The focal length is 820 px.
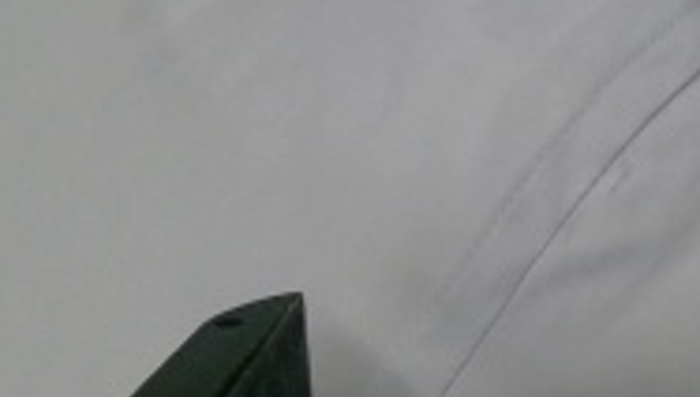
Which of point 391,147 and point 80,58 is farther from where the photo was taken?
point 80,58

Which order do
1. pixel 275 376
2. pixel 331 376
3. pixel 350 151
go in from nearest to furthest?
pixel 275 376, pixel 331 376, pixel 350 151

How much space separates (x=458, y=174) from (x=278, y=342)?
5.1cm

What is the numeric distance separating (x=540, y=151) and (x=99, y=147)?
70 millimetres

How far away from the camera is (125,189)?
13.5cm

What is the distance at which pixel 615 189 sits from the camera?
0.384ft

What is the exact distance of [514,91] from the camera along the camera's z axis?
13.1 cm

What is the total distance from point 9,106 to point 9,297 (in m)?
0.037

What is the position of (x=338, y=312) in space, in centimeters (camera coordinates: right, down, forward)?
(-0.1, 1.6, 11.5)

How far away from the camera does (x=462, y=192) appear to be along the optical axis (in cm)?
12.2

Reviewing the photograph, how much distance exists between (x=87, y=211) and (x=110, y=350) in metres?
0.025

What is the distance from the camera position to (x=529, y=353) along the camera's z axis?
10.5cm

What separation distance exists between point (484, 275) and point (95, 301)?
0.182 feet

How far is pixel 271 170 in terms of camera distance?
13.2cm

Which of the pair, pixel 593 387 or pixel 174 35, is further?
pixel 174 35

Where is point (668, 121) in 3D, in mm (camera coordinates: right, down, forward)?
(49, -12, 121)

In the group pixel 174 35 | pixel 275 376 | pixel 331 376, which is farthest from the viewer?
pixel 174 35

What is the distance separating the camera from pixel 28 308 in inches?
4.93

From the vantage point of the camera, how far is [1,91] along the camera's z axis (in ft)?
0.495

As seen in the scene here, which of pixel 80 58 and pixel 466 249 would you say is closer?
pixel 466 249

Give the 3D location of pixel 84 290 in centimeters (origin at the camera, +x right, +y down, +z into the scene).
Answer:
(-3.7, 1.4, 12.5)

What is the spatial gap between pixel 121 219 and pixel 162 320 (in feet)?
0.064

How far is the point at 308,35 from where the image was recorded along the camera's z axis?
0.146m
